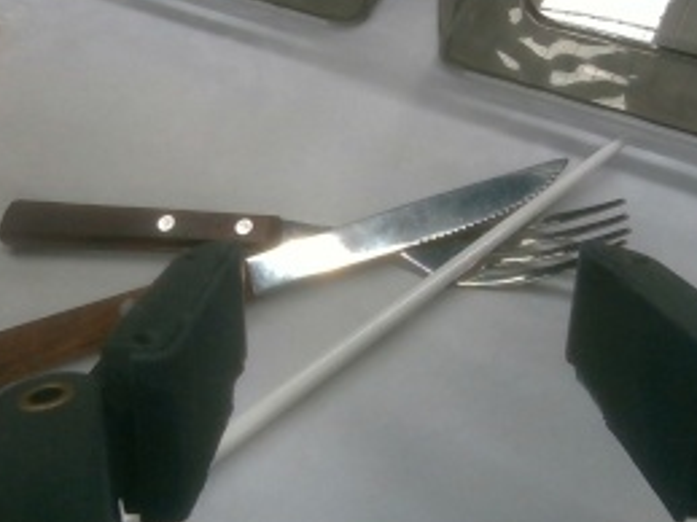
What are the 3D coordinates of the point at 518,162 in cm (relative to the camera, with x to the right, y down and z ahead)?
(5.9, -3.4, 20.0)

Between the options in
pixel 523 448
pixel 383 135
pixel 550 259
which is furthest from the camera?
pixel 383 135

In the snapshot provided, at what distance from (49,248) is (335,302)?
0.339ft

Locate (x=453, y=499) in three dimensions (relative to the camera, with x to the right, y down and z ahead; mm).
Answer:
(27, 61, 151)

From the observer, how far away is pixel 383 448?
0.522 ft

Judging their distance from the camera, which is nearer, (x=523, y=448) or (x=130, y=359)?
(x=130, y=359)

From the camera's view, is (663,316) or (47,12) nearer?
(663,316)

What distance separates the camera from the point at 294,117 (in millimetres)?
222

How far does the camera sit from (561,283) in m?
0.176

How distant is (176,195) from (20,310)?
63mm

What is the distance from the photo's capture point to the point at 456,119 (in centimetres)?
21.3

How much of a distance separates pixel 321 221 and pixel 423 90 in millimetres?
69

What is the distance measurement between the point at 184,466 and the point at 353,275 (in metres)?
0.117

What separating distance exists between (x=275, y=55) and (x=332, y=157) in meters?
0.062

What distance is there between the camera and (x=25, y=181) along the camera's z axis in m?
0.221

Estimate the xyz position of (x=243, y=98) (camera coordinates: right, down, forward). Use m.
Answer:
(-0.042, -0.065, 0.231)

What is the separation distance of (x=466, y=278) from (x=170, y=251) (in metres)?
0.097

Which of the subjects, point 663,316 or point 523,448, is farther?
point 523,448

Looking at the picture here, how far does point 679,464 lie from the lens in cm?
7.2

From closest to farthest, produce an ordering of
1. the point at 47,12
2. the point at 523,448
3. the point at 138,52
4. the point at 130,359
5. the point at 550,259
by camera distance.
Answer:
the point at 130,359, the point at 523,448, the point at 550,259, the point at 138,52, the point at 47,12

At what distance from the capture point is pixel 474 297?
0.177 meters

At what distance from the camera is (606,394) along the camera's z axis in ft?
0.290

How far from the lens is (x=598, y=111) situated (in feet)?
0.679
